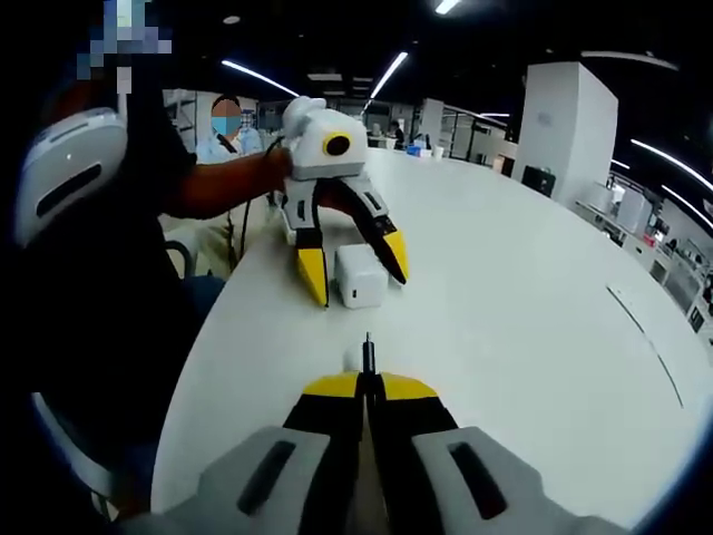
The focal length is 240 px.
(1) Is the spot at pixel (459, 153) more remote from the camera than the spot at pixel (523, 145)? Answer yes or no.
Solution: yes
(2) Of the two, the spot at pixel (431, 328) and the spot at pixel (275, 381), which one is farther back? Reply in plain English.
Solution: The spot at pixel (431, 328) is farther.
(3) From where the camera is, is the spot at pixel (201, 425) the more distant one compared to the spot at pixel (465, 350)? Answer yes or no.
Solution: no
(4) How far is the spot at pixel (520, 208) from me, looking through this camera? [m] Reply in plain English.
Solution: Close to 0.583 m.
(5) Determine the distance from the spot at pixel (459, 153) to the spot at pixel (465, 350). [m] Reply in plain English.
Solution: About 7.339 m.
(6) Length of the straight line joining the spot at pixel (431, 328) and the spot at pixel (201, 425)? [m] Reply in plain English.
Solution: About 0.182 m apart.
